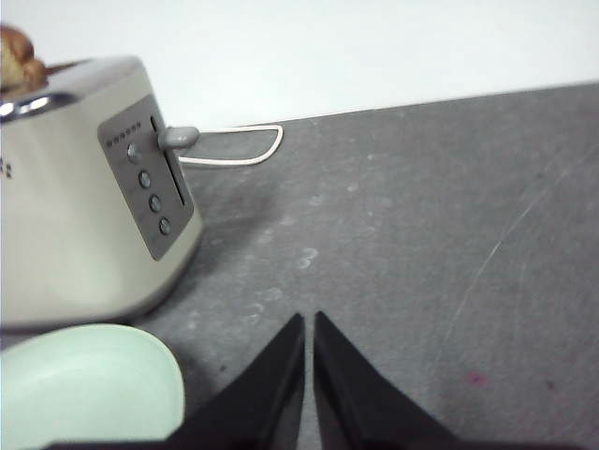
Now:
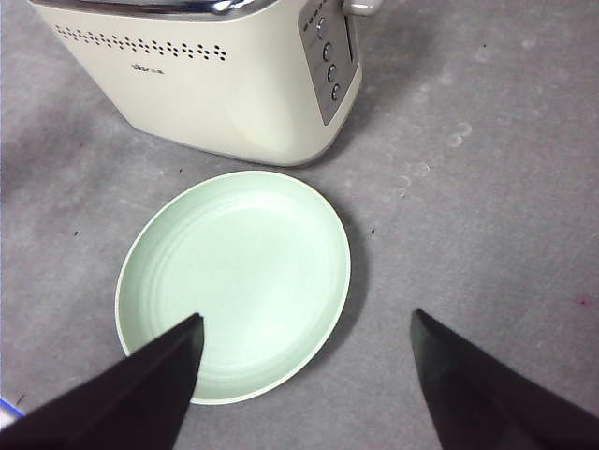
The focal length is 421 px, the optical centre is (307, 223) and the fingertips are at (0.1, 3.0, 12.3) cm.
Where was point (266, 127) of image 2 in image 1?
[80, 270]
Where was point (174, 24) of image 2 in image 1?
out of view
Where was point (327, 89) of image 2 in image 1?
[150, 219]
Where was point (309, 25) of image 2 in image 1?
[114, 143]
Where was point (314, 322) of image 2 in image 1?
out of view
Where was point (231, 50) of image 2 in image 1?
[18, 164]
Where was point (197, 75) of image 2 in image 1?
out of view
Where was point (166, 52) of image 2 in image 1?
out of view
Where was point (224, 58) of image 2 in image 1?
[10, 174]
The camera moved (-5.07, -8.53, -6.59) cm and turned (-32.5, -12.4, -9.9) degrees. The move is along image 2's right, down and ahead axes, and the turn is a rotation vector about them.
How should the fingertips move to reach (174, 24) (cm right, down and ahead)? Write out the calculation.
In image 1: out of view, so can't triangulate
Depth ≈ 27.9 cm
Right of the camera = (x - centre x) × depth / focal length = (174 - 307) × 27.9 / 421 = -8.8 cm
Down from the camera = (y - centre y) × depth / focal length = (24 - 223) × 27.9 / 421 = -13.2 cm
From the fingertips = (right, down, depth) - fingertips = (-8.8, -13.2, 27.9) - (0.1, 3.0, 12.3) = (-8.9, -16.2, 15.6) cm
Between the fingers? no
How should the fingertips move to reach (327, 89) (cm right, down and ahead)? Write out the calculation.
In image 1: (150, 219)
Lens distortion: small
Without the rotation = (150, 219) rotated by (32.5, 12.4, 9.9) degrees = (255, -67)
Parallax in y = -67 - 89 = -156 px
Pixels from centre = -67 - 223 = -290 px
Depth = (focal length × move down - pixels from centre × move ahead) / parallax = (421 × (-8.53) - (-290) × (-6.59)) / (-156) = (-3591.13 - 1911.1) / (-156) = -5502.23 / (-156) = 35.3 cm
Right of the camera = (x - centre x) × depth / focal length = (327 - 307) × 35.3 / 421 = 1.7 cm
Down from the camera = (y - centre y) × depth / focal length = (89 - 223) × 35.3 / 421 = -11.2 cm
From the fingertips = (right, down, depth) - fingertips = (1.7, -11.2, 35.3) - (0.1, 3.0, 12.3) = (1.6, -14.2, 23.0) cm
Between the fingers? no
